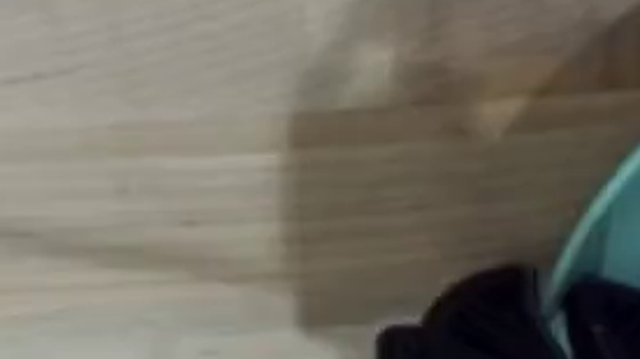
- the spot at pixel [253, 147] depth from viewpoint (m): 0.189
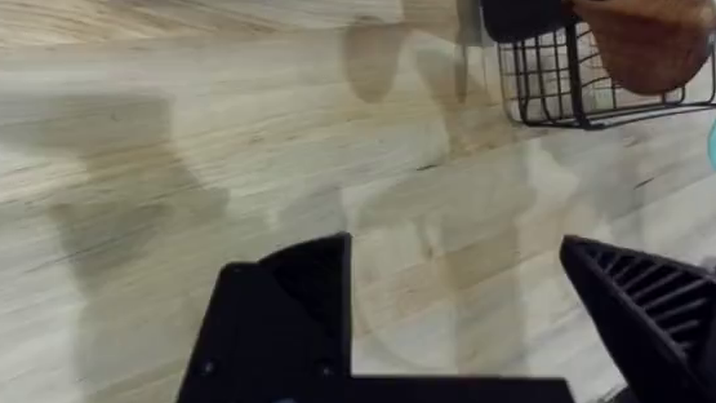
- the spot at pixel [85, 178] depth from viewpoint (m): 0.314
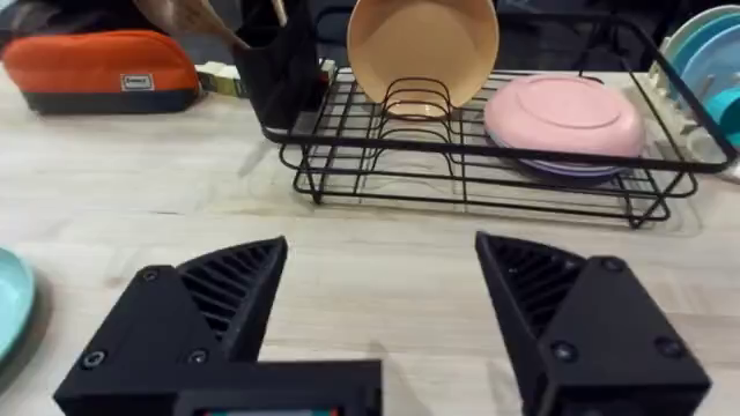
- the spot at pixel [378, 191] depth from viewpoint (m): 0.452
